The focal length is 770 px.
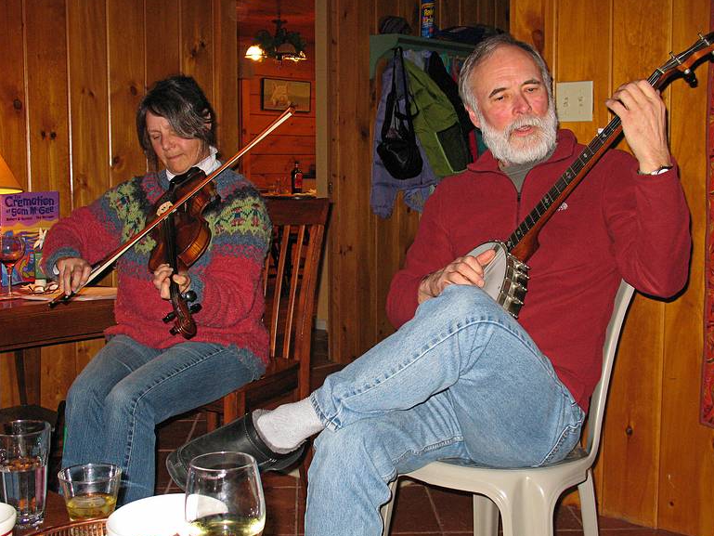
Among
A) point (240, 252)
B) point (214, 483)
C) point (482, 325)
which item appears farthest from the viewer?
point (240, 252)

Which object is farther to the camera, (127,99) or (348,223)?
(348,223)

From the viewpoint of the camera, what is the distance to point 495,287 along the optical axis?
61.0 inches

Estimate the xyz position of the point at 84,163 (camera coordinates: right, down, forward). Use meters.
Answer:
(-1.02, -0.39, 2.87)

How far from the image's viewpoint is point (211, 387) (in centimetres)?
197

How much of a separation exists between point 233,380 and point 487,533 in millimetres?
753

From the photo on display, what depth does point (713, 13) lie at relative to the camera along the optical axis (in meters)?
1.90

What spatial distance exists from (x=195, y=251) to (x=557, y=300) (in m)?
0.95

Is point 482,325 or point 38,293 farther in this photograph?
point 38,293

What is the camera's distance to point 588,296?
160 cm

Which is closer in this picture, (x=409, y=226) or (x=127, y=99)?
(x=127, y=99)

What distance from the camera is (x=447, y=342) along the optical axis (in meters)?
1.31

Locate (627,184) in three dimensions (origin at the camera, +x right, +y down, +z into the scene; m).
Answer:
(0.57, -0.18, 1.62)

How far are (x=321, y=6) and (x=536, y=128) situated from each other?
9.30 feet

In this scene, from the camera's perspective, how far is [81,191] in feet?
9.40

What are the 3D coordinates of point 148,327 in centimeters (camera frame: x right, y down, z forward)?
(-57, 16, 208)

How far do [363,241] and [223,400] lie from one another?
2.30 meters

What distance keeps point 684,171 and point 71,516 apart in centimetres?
168

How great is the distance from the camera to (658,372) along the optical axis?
6.86 feet

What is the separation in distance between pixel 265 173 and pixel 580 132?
240 inches

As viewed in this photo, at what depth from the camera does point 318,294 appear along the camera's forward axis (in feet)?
16.3

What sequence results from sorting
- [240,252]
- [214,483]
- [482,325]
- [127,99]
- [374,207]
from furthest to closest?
[374,207] → [127,99] → [240,252] → [482,325] → [214,483]

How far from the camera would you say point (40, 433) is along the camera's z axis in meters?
1.16
